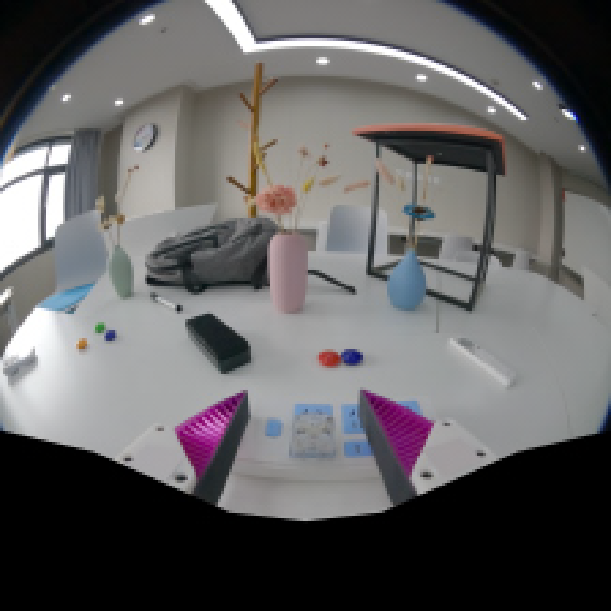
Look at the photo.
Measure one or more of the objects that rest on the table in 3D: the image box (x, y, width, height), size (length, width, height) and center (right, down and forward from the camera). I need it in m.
clear plastic box: [289, 412, 47, 46], [0.035, 0.023, 0.065], [0.006, 0.118, 0.172] m

